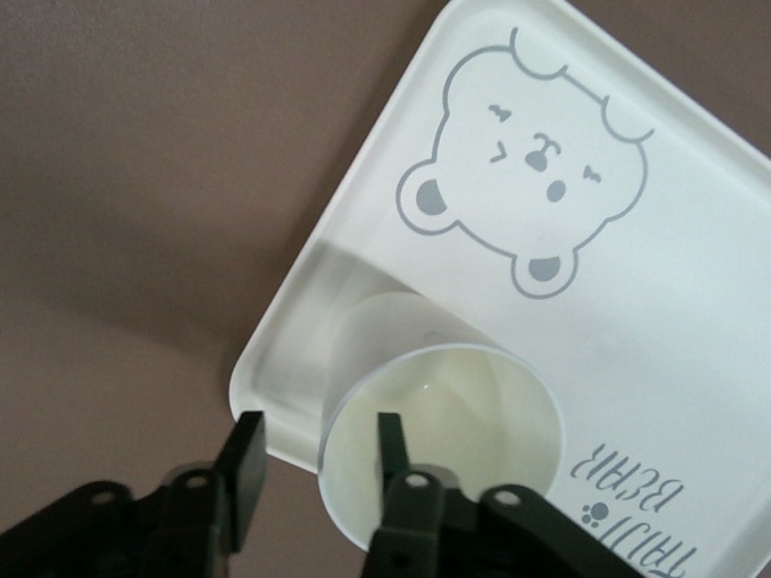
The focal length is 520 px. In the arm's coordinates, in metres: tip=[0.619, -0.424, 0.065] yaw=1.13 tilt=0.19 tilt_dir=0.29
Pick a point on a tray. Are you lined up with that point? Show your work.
Tray: at (665, 288)
Going straight down, the gripper lands at: (319, 459)
Offset right in the picture ≈ 0.169 m
Offset up in the picture ≈ 0.029 m
Picture right, in the arm's axes = (cos(yaw), sin(yaw)) = (cos(1.13), sin(1.13)) = (0.427, 0.904)
Picture up, in the arm's axes = (-sin(yaw), cos(yaw)) = (-0.904, 0.427)
Move = offset right × picture right + offset up × picture up = 0.169 × (0.427, 0.904) + 0.029 × (-0.904, 0.427) = (0.046, 0.165) m
Target = tip + move = (0.619, -0.424) + (0.046, 0.165) = (0.665, -0.259) m
Length of the move = √(0.046² + 0.165²) = 0.171 m
Lined up (within 0.02 m)? 0.171 ≥ 0.02, so no
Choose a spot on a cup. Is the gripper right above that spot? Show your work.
Cup: at (440, 404)
Going straight down, the gripper lands at: (319, 459)
Offset right in the picture ≈ 0.057 m
Offset up in the picture ≈ -0.016 m, ignoring height (the point only appears above the landing spot because of the viewpoint)
Picture right, in the arm's axes = (cos(yaw), sin(yaw)) = (cos(1.13), sin(1.13)) = (0.427, 0.904)
Picture up, in the arm's axes = (-sin(yaw), cos(yaw)) = (-0.904, 0.427)
Move = offset right × picture right + offset up × picture up = 0.057 × (0.427, 0.904) + (-0.016) × (-0.904, 0.427) = (0.039, 0.045) m
Target = tip + move = (0.619, -0.424) + (0.039, 0.045) = (0.658, -0.379) m
Length of the move = √(0.039² + 0.045²) = 0.060 m
Lined up (within 0.02 m)? 0.060 ≥ 0.02, so no
